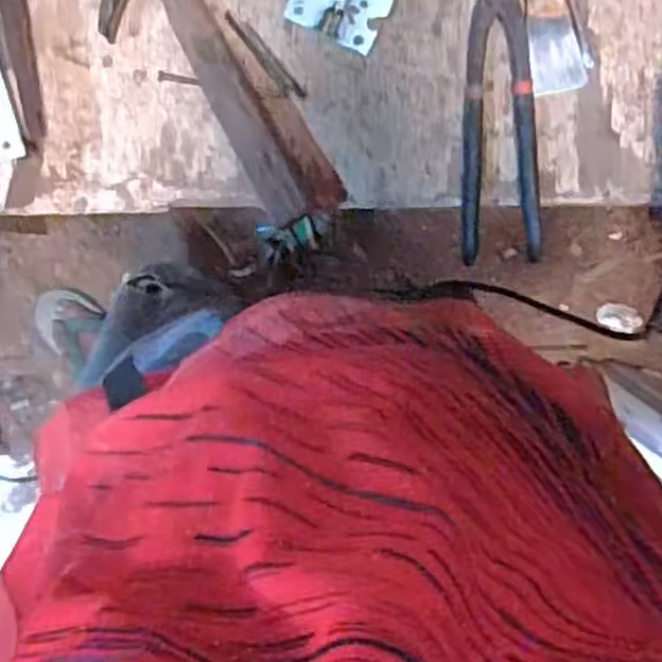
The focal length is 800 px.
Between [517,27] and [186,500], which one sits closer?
[186,500]

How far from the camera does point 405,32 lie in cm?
57.2

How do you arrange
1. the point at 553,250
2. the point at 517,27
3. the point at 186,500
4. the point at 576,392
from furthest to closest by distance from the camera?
the point at 553,250 > the point at 517,27 > the point at 576,392 > the point at 186,500

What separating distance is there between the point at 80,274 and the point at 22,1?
2.460ft

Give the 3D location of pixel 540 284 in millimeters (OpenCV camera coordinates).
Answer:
(313, -74, 1201)

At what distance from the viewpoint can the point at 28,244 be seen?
1242 mm

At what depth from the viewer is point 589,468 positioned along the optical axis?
35.8cm

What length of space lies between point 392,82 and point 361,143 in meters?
0.051

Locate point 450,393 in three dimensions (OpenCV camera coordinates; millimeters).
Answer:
(52, 25, 357)

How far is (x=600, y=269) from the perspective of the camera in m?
1.162

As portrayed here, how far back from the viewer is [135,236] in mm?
1271

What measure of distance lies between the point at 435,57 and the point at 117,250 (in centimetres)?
82.6

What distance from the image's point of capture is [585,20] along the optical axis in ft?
1.863

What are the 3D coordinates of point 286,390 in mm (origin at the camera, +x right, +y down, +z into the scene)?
(-19, 25, 355)

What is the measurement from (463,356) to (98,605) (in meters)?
0.205

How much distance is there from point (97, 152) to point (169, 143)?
0.185 feet

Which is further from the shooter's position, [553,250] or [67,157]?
[553,250]

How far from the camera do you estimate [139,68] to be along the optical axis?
584mm

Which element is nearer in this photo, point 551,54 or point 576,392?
point 576,392

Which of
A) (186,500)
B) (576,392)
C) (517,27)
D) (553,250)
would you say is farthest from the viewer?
(553,250)

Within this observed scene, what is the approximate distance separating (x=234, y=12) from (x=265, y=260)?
0.658 metres

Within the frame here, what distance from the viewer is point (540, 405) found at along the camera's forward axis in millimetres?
383

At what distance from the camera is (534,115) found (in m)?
0.568
